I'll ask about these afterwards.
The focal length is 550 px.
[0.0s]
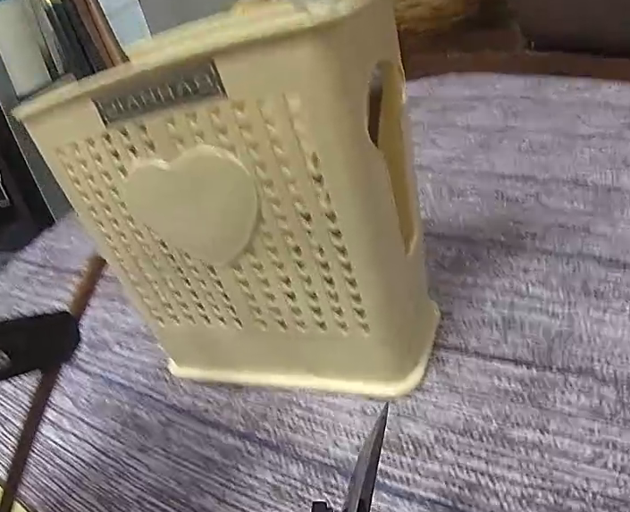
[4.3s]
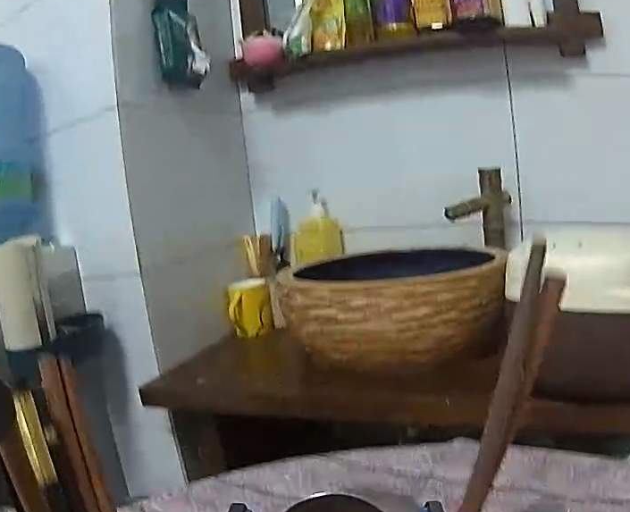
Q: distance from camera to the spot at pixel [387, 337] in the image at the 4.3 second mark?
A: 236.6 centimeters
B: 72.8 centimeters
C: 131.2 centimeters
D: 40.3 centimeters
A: B
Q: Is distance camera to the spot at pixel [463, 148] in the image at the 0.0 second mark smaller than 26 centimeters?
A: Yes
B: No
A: B
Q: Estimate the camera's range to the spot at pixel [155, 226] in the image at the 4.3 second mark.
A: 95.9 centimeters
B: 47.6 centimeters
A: A
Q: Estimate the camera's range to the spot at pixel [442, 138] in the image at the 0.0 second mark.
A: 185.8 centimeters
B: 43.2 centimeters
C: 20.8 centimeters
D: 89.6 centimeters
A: B
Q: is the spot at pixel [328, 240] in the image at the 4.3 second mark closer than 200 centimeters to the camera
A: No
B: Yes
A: B
